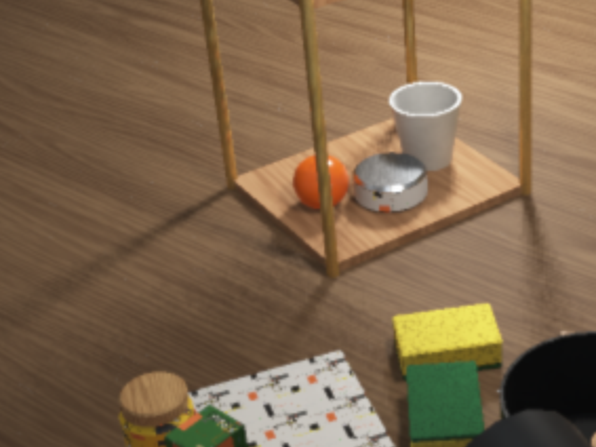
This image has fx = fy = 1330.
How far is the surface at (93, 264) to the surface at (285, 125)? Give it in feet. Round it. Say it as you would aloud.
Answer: One foot
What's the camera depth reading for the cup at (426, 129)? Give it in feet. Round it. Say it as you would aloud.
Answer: Five feet
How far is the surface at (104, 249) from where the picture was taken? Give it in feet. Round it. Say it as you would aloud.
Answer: Five feet
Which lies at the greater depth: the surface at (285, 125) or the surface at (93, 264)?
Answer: The surface at (285, 125)
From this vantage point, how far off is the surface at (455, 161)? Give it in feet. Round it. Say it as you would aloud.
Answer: Five feet
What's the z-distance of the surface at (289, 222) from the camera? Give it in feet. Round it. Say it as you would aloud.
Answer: Five feet
